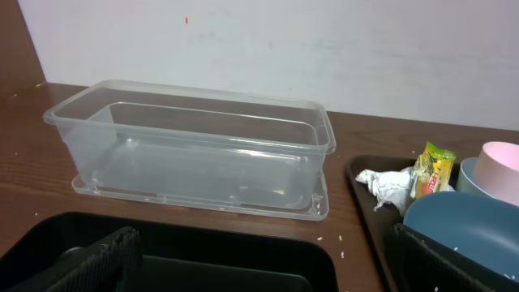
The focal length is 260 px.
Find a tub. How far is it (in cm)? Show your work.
Position in the image: (203, 169)
Edge pixels: (59, 131), (322, 162)
Apparent size = √((322 − 59)² + (162 − 131)²) = 265 px
Physical size ≈ 29.5 cm
Distance from the camera = focal length × physical size / apparent size = 260 × 29.5 / 265 = 28.9 cm
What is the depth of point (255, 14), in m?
0.52
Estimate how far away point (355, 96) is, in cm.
59.9
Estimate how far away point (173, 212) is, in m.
0.32
